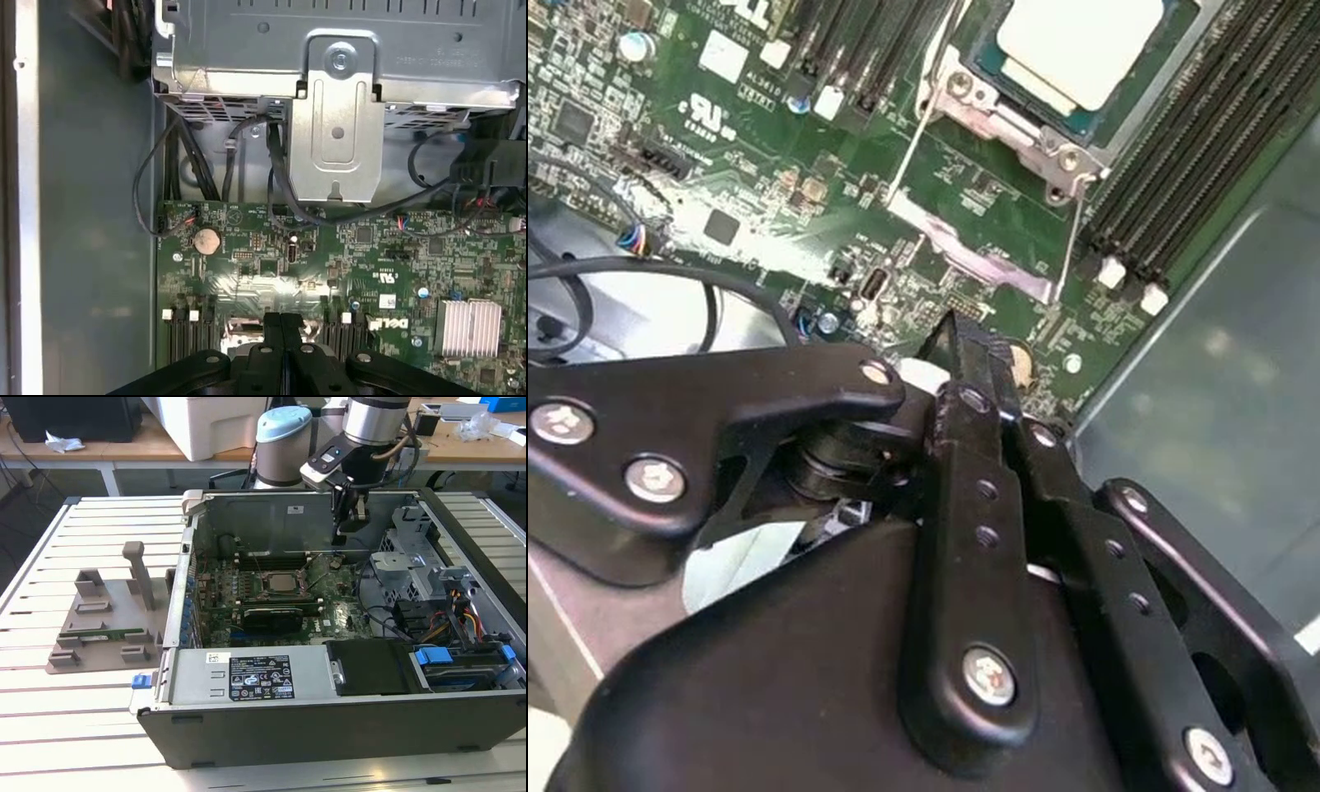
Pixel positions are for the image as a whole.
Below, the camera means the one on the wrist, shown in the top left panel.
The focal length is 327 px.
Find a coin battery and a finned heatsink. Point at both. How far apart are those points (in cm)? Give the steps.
Coin battery: pixel (207, 238), depth: about 25.2 cm
Finned heatsink: pixel (470, 327), depth: about 25.5 cm
Difference across the image: about 21.9 cm
Depth difference = 25.5 - 25.2 = 0.3 cm
Distance = sqrt(difference across the image^2 + depth difference^2) = sqrt(21.9^2 + 0.3^2) = 21.9 cm
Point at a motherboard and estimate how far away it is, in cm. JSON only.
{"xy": [271, 265], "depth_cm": 26.0}
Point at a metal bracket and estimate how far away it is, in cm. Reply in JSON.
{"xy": [337, 136], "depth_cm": 17.0}
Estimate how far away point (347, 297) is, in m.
0.262
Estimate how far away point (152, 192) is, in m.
0.247
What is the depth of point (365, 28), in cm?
16.6
